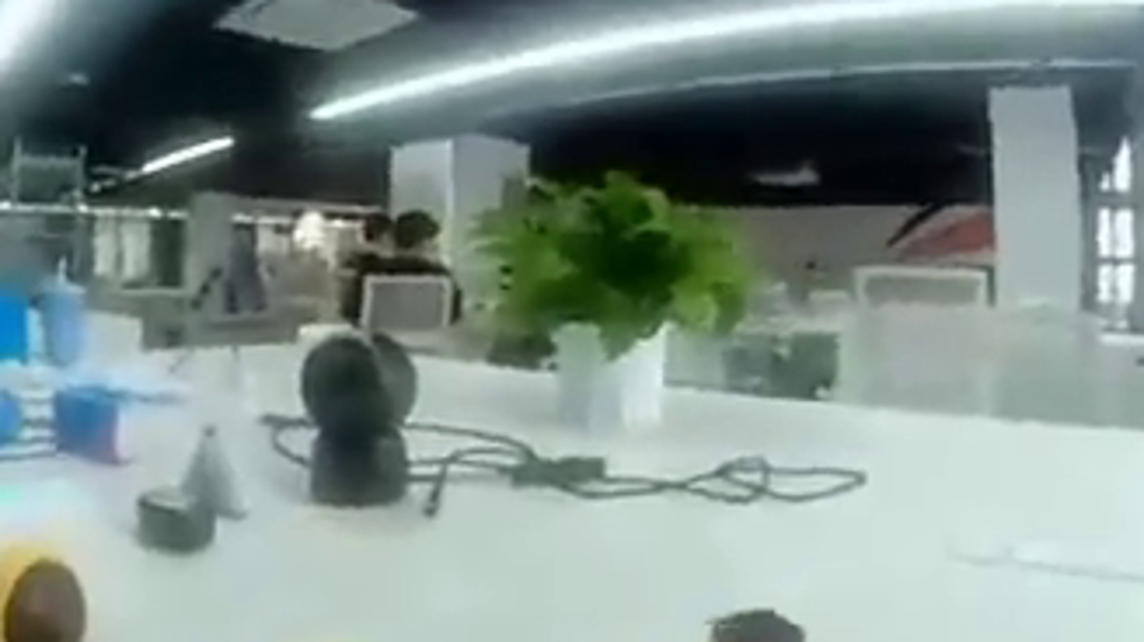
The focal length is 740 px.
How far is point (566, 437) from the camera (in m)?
0.828
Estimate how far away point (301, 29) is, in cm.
390.8
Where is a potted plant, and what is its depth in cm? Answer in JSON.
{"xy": [601, 263], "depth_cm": 84.2}
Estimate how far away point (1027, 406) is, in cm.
113.0
